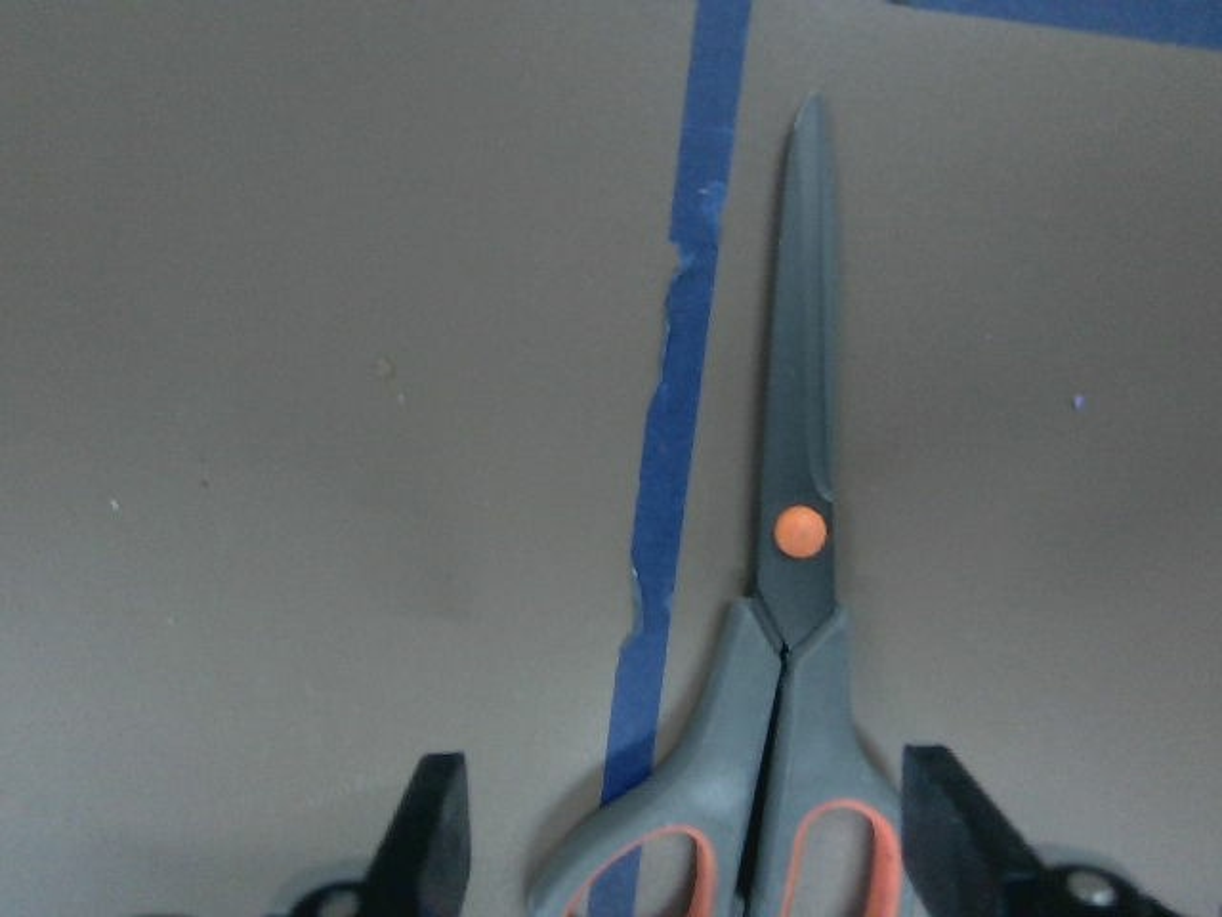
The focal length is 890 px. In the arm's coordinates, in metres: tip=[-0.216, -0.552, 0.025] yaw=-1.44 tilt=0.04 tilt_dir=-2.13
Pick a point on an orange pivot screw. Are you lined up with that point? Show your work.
Orange pivot screw: pixel (799, 530)
Spot straight below the gripper: (669, 720)
Offset right in the picture ≈ 0.026 m
Offset up in the picture ≈ 0.042 m
Picture right, in the arm's axes = (cos(yaw), sin(yaw)) = (cos(-1.44), sin(-1.44)) = (0.130, -0.991)
Picture up, in the arm's axes = (-sin(yaw), cos(yaw)) = (0.991, 0.130)
Move = offset right * picture right + offset up * picture up = 0.026 * (0.130, -0.991) + 0.042 * (0.991, 0.130) = (0.045, -0.020) m
Goal = tip + move = (-0.216, -0.552) + (0.045, -0.020) = (-0.171, -0.572) m
Distance to move = sqrt(0.045^2 + (-0.020)^2) = 0.049 m
Lined up (within 0.02 m)? 0.049 >= 0.02, so no
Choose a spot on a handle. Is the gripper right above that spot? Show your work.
Handle: pixel (697, 797)
Spot straight below the gripper: (669, 720)
Offset right in the picture ≈ 0.005 m
Offset up in the picture ≈ -0.016 m
Picture right, in the arm's axes = (cos(yaw), sin(yaw)) = (cos(-1.44), sin(-1.44)) = (0.130, -0.991)
Picture up, in the arm's axes = (-sin(yaw), cos(yaw)) = (0.991, 0.130)
Move = offset right * picture right + offset up * picture up = 0.005 * (0.130, -0.991) + (-0.016) * (0.991, 0.130) = (-0.015, -0.007) m
Goal = tip + move = (-0.216, -0.552) + (-0.015, -0.007) = (-0.231, -0.559) m
Distance to move = sqrt((-0.015)^2 + (-0.007)^2) = 0.017 m
Lined up (within 0.02 m)? 0.017 < 0.02, so yes
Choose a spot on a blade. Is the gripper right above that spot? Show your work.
Blade: pixel (795, 591)
Spot straight below the gripper: (669, 720)
Offset right in the picture ≈ 0.025 m
Offset up in the picture ≈ 0.029 m
Picture right, in the arm's axes = (cos(yaw), sin(yaw)) = (cos(-1.44), sin(-1.44)) = (0.130, -0.991)
Picture up, in the arm's axes = (-sin(yaw), cos(yaw)) = (0.991, 0.130)
Move = offset right * picture right + offset up * picture up = 0.025 * (0.130, -0.991) + 0.029 * (0.991, 0.130) = (0.032, -0.021) m
Goal = tip + move = (-0.216, -0.552) + (0.032, -0.021) = (-0.184, -0.573) m
Distance to move = sqrt(0.032^2 + (-0.021)^2) = 0.038 m
Lined up (within 0.02 m)? 0.038 >= 0.02, so no
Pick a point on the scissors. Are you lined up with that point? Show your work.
Scissors: pixel (770, 753)
Spot straight below the gripper: (669, 720)
Offset right in the picture ≈ 0.020 m
Offset up in the picture ≈ -0.007 m
Picture right, in the arm's axes = (cos(yaw), sin(yaw)) = (cos(-1.44), sin(-1.44)) = (0.130, -0.991)
Picture up, in the arm's axes = (-sin(yaw), cos(yaw)) = (0.991, 0.130)
Move = offset right * picture right + offset up * picture up = 0.020 * (0.130, -0.991) + (-0.007) * (0.991, 0.130) = (-0.004, -0.021) m
Goal = tip + move = (-0.216, -0.552) + (-0.004, -0.021) = (-0.220, -0.573) m
Distance to move = sqrt((-0.004)^2 + (-0.021)^2) = 0.021 m
Lined up (within 0.02 m)? 0.021 >= 0.02, so no
